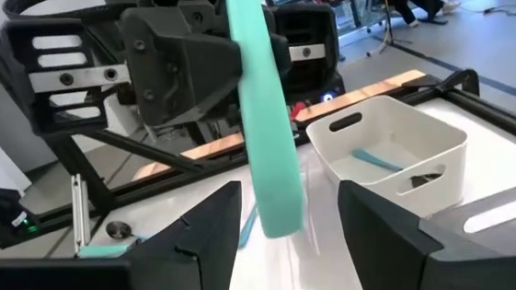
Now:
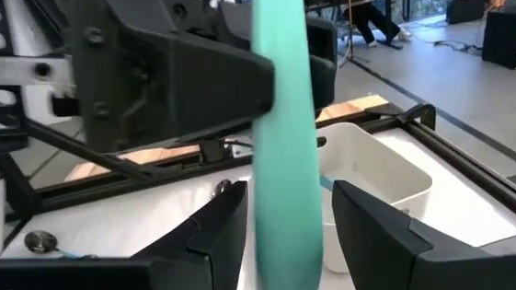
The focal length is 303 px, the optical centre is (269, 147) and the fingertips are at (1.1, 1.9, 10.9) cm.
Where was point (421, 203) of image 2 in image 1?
[458, 157]
